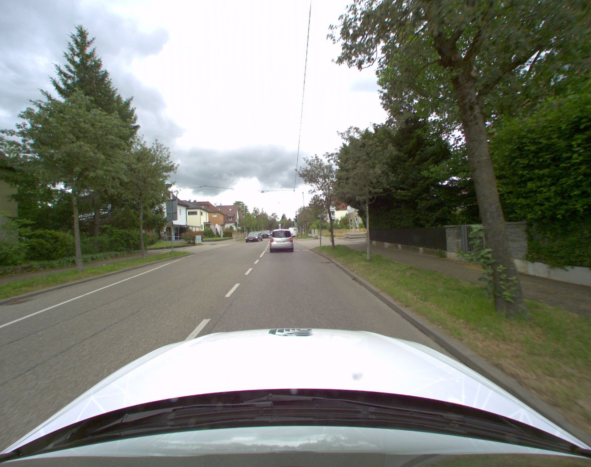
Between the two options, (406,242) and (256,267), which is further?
(406,242)

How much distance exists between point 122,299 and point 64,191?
1307cm

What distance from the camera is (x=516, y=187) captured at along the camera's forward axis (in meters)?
6.46

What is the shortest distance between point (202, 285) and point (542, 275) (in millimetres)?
8485

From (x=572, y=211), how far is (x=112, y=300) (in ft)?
33.1

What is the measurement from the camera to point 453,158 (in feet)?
32.3

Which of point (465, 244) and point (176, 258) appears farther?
point (176, 258)

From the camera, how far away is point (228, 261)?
13046 mm

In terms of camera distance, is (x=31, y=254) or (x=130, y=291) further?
(x=31, y=254)

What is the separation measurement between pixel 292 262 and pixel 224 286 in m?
5.28

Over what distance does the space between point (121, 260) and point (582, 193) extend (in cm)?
1931

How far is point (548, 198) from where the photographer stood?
589cm

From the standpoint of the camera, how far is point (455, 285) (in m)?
5.58

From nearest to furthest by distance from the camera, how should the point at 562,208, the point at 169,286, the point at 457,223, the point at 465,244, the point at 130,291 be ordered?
the point at 562,208 < the point at 130,291 < the point at 169,286 < the point at 465,244 < the point at 457,223

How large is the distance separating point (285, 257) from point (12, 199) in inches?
790

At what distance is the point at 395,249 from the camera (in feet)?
46.1

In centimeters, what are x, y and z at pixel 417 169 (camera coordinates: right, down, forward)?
(512, -267, 1124)

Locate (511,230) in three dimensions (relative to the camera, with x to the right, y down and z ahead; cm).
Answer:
(569, -7, 714)

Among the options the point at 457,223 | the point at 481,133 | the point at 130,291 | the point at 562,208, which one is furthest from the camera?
the point at 457,223

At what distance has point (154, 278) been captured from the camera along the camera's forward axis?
8788 mm

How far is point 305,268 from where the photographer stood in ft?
33.5

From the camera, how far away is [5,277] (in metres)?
9.87

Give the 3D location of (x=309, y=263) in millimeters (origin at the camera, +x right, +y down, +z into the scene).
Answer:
(588, 1304, 11559)
